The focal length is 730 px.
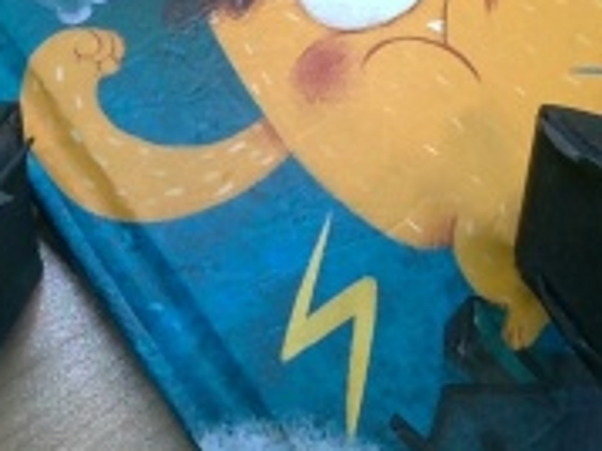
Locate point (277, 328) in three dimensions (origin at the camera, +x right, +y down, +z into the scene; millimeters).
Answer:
(-3, 13, 92)

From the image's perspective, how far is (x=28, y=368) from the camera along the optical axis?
97mm

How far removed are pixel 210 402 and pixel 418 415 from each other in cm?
2.6

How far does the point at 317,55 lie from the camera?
0.111m

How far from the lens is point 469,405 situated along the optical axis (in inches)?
3.75

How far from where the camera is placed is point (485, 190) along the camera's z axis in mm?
106

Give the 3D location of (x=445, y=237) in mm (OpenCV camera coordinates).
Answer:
(19, 1, 102)

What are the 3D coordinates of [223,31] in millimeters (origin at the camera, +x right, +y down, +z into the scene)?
(-12, -30, 111)

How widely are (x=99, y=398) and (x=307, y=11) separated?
68 millimetres

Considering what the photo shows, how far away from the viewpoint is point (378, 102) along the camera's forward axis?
106mm

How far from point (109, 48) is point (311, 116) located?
32mm

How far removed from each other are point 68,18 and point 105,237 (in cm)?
3.9

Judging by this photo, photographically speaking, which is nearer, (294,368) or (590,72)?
(294,368)

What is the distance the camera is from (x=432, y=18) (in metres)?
0.122

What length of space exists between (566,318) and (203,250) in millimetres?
45

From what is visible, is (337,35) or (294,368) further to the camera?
(337,35)

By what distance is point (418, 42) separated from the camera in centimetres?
11.3

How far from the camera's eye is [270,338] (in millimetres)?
92

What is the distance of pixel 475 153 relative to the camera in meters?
0.107

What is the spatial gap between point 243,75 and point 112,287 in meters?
0.035
